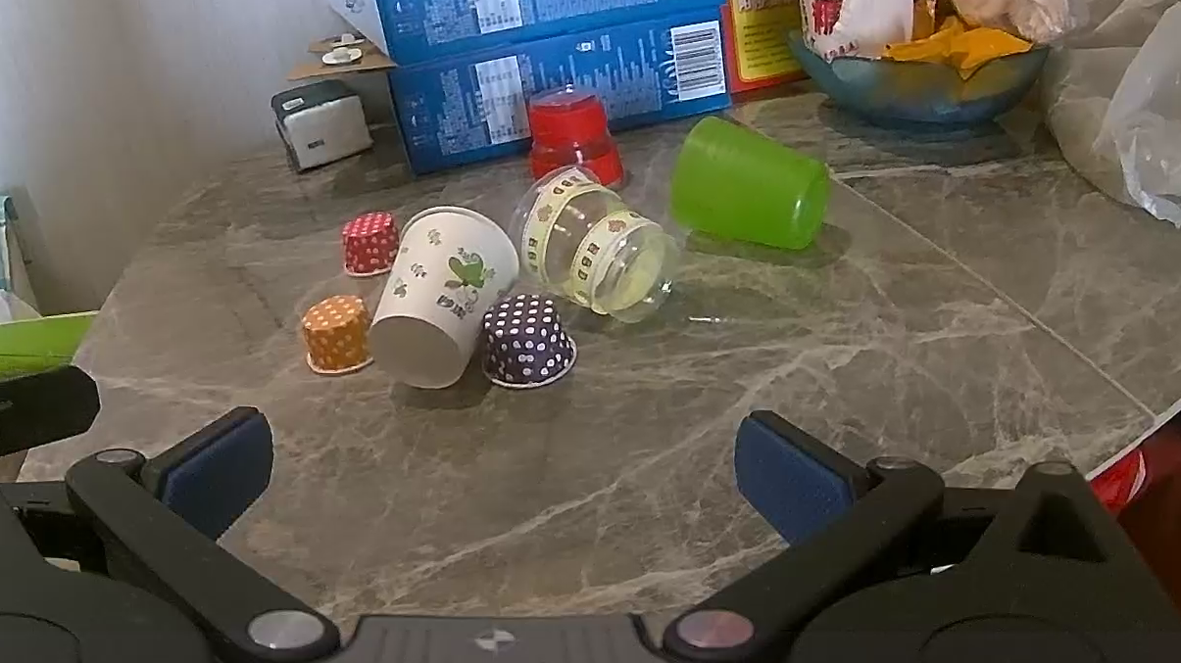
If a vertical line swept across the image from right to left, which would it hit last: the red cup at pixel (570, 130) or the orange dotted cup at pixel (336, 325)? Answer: the orange dotted cup
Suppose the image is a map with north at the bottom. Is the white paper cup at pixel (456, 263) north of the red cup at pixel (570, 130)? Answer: yes
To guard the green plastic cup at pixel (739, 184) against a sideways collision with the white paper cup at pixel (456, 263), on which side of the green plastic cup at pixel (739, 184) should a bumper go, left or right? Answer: left
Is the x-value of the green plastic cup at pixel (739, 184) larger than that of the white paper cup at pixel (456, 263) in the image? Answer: yes
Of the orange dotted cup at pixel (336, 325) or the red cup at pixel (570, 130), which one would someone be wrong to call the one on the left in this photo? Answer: the red cup
